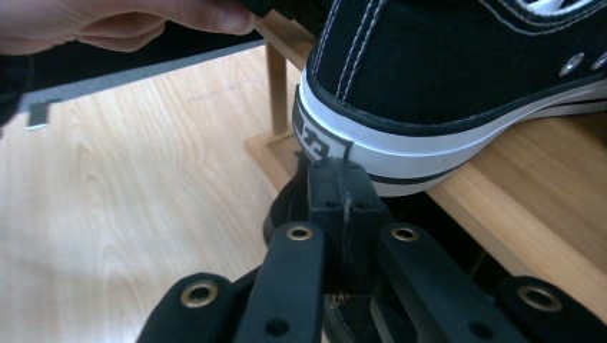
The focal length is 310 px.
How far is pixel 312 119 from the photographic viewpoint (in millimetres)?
125

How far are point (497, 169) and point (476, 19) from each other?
2.49 inches

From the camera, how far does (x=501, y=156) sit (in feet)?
0.445

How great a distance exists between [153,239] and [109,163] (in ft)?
0.400

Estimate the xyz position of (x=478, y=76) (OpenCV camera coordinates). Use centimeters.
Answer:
(6.3, -3.4, 11.0)

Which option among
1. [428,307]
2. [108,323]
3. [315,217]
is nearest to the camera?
[428,307]

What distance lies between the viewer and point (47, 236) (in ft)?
0.998

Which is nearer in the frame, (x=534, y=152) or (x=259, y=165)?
(x=534, y=152)

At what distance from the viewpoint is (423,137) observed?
12.2 centimetres

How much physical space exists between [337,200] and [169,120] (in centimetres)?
37.8

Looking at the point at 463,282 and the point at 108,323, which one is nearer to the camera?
the point at 463,282

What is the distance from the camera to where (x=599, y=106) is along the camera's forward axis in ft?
0.493

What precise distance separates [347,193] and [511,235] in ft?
0.223

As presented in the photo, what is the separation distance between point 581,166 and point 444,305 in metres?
0.127

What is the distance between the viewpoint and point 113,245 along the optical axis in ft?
0.988

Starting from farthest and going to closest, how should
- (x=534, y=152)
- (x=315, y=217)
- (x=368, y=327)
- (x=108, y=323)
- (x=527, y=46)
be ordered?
1. (x=108, y=323)
2. (x=368, y=327)
3. (x=534, y=152)
4. (x=527, y=46)
5. (x=315, y=217)

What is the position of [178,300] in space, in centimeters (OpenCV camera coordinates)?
(-2.3, 2.4, 5.7)

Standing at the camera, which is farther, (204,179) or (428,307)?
(204,179)

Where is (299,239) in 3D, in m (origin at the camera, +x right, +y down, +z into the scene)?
(-0.001, 0.016, 0.073)

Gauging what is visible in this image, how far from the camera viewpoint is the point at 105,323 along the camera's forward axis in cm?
25.9

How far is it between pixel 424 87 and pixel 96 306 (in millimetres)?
308

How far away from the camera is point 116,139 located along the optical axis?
385 mm

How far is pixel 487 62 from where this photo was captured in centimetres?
10.7
